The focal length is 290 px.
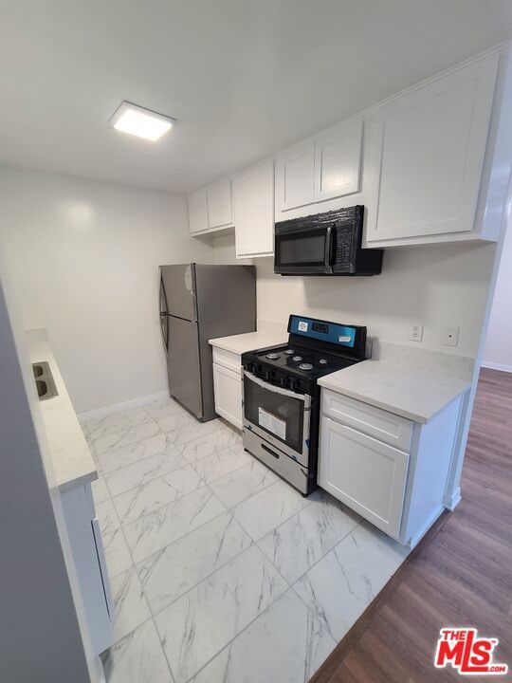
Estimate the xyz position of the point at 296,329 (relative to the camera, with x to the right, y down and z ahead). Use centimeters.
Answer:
(35, -10, 247)

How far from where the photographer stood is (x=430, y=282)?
174 centimetres

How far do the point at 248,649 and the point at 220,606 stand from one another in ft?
0.68

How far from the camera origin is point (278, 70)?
1.32 m

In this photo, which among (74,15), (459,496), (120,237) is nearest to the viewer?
(74,15)

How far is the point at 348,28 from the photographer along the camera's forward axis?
110 cm

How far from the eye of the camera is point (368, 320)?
2.08 m

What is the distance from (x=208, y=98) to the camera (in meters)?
1.52

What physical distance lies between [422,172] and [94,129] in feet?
6.34

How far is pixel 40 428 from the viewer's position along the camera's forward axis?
60 centimetres

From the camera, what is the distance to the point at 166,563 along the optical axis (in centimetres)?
156

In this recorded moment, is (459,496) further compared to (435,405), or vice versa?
(459,496)

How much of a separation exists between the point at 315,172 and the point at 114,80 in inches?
47.2

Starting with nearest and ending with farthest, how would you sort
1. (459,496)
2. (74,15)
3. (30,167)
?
(74,15)
(459,496)
(30,167)

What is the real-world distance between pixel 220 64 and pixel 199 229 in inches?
77.1

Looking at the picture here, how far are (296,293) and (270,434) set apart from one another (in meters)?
1.24

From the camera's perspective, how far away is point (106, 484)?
2.13 m

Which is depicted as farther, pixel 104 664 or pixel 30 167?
pixel 30 167

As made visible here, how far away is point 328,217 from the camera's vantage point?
1847 mm

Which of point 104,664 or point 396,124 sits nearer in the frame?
point 104,664

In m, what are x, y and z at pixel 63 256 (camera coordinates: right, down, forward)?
(-1.80, -0.79, 2.70)

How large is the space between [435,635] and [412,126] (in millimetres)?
2346

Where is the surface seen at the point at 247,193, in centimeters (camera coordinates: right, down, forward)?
(-7, -126, 246)
